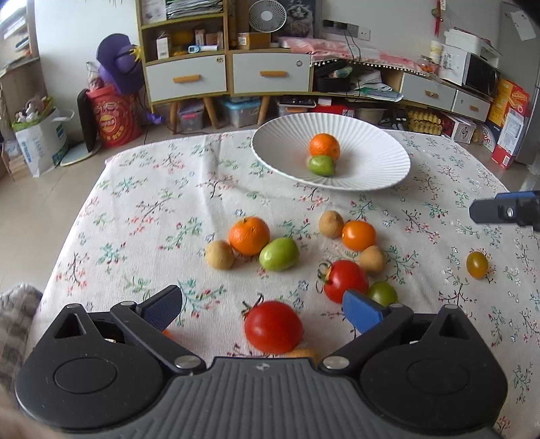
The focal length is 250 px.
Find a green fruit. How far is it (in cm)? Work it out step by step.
Position in the image: (321, 165)
Endpoints: (307, 165), (335, 166)
Apparent span = √((335 − 307)² + (166 − 165)²) = 28 px
Real span ≈ 3.4 cm
Distance from the camera = focal length × real span ÷ apparent span = 250 × 3.4 ÷ 28 = 30.4 cm
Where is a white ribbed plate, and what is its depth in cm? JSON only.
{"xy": [371, 182], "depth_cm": 26.2}
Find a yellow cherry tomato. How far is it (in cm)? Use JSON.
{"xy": [477, 264], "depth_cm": 20.1}
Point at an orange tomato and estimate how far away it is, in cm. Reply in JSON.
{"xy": [358, 235], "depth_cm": 22.4}
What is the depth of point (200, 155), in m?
0.36
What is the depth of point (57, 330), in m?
0.06
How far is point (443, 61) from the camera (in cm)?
105.6
